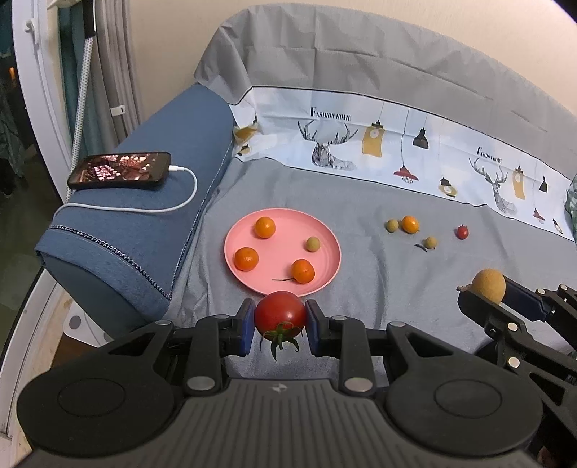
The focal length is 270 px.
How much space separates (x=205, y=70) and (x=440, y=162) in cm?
78.7

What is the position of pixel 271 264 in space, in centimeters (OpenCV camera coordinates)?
(-1.8, 4.1, 45.9)

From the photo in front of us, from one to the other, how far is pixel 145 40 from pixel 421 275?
1.191 metres

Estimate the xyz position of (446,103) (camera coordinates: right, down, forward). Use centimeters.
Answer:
(52.9, -44.2, 65.9)

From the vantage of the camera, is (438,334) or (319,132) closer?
(438,334)

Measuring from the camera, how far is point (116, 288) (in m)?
0.258

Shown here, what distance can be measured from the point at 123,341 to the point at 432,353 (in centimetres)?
10.6

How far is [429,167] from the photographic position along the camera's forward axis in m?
0.728

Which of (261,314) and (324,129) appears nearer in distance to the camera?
(261,314)

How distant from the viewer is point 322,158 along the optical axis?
2.327 feet

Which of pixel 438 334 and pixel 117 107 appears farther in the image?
pixel 117 107

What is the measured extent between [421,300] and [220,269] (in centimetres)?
35.3

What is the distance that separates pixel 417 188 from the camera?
2.207 ft

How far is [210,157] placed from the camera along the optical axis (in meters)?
0.523

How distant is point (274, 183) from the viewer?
0.616 m

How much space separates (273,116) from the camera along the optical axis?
736 millimetres

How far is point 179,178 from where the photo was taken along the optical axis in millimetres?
386

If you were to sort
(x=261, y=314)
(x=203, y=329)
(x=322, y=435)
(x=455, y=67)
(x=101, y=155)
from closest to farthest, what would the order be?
(x=322, y=435) → (x=203, y=329) → (x=261, y=314) → (x=101, y=155) → (x=455, y=67)

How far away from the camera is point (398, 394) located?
53mm

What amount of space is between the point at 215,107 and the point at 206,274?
0.436m

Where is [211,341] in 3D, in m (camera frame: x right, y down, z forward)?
(-0.023, 0.034, 0.083)

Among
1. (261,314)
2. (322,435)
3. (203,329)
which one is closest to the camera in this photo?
(322,435)

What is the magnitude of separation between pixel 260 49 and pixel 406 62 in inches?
16.79
